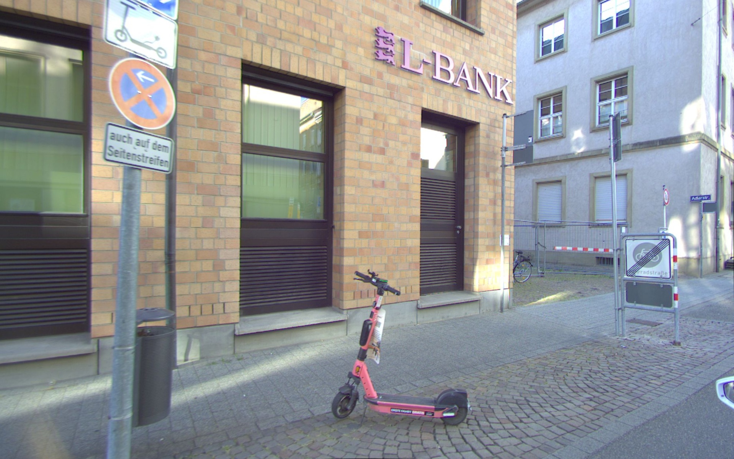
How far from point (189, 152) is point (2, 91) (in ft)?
6.35

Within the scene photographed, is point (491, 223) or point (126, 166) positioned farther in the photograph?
point (491, 223)

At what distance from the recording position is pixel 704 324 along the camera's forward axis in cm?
670

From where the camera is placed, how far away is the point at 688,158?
1453 centimetres

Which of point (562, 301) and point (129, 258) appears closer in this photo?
point (129, 258)

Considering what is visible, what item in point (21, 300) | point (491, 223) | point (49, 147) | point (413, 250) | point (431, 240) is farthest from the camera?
point (491, 223)

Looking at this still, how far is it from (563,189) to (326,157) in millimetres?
16138

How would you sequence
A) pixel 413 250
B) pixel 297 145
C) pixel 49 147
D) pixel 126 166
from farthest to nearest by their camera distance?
pixel 413 250, pixel 297 145, pixel 49 147, pixel 126 166

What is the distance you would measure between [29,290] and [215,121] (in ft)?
8.57

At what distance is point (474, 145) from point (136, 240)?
19.1 ft

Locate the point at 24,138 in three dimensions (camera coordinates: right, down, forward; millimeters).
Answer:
(-3793, -986, 4133)

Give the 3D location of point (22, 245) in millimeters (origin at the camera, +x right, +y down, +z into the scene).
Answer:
(-3618, 131, 3919)

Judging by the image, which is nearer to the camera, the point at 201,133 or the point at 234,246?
the point at 201,133

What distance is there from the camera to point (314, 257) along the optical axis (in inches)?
223

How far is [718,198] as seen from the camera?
1703 centimetres

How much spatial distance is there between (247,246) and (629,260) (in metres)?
5.89

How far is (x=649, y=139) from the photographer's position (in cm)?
1536

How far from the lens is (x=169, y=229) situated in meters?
4.24

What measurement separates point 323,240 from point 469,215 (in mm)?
3078

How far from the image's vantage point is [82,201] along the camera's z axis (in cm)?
412

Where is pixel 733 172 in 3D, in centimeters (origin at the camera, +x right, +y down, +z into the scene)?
(1847, -293, 1914)

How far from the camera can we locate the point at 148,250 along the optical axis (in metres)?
4.19

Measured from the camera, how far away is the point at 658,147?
15.3 m
